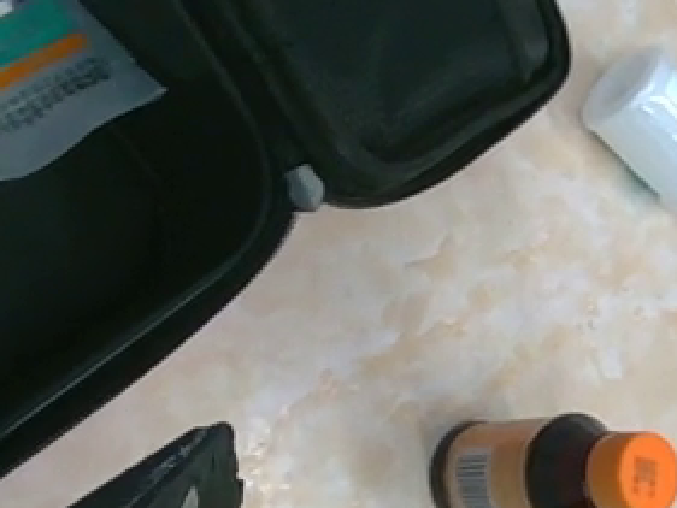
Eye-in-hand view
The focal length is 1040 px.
The depth at the point at (x=56, y=167) is thirty-five centimetres.
distance from the point at (x=297, y=97) to the point at (x=304, y=176) is roughly two centimetres
The nearer to the camera, of the point at (x=222, y=408) and the point at (x=297, y=97), is the point at (x=297, y=97).
From the camera, the point at (x=555, y=249) is more distant than the point at (x=480, y=451) by seven centimetres.
The distance of the point at (x=480, y=451) from the point at (x=222, y=408) is about nine centimetres.
A string stretched from the point at (x=555, y=249) to the point at (x=56, y=167) would measure twenty-one centimetres.
The depth at the point at (x=348, y=323) is forty centimetres.
The depth at the point at (x=304, y=176) is thirty centimetres.
